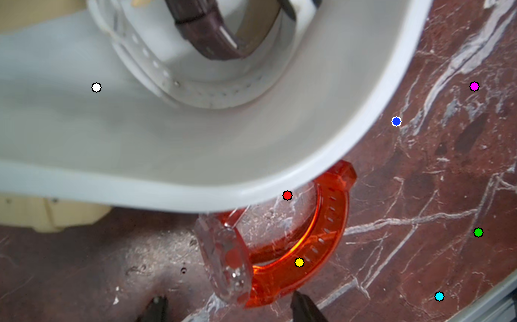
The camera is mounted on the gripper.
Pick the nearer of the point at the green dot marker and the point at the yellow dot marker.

I'd say the point at the yellow dot marker.

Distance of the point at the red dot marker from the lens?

It's 13.9 centimetres away.

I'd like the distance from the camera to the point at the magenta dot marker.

The point at the magenta dot marker sits about 16.7 centimetres away.

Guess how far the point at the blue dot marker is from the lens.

About 15.3 centimetres.

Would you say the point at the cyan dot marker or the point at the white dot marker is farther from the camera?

The point at the cyan dot marker is the more distant one.

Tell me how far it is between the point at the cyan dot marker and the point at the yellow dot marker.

roughly 14.0 centimetres

